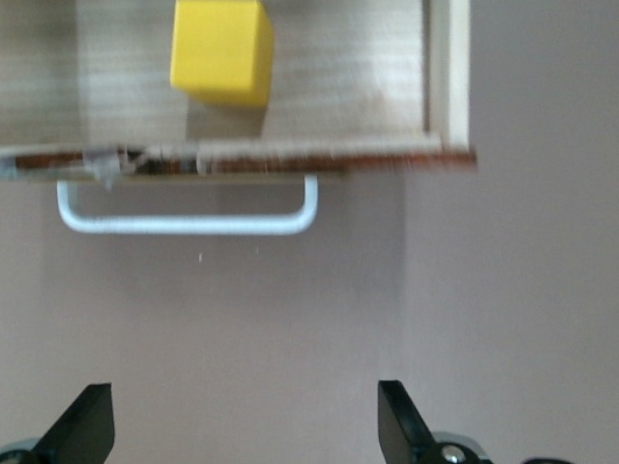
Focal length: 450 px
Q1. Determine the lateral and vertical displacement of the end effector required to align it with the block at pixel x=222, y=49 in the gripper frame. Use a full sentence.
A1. The in-plane displacement from the gripper axis to the block at pixel x=222, y=49 amounts to 0.7 in left and 5.8 in up.

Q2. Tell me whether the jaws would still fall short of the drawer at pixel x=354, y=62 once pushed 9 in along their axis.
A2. no

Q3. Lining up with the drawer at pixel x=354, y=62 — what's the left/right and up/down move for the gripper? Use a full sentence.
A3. To point right at the drawer at pixel x=354, y=62, I need to shift 2.5 in right and 5.9 in up.

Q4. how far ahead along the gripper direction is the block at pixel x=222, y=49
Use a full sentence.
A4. The axial distance from the jaws to the block at pixel x=222, y=49 is 4.1 in.

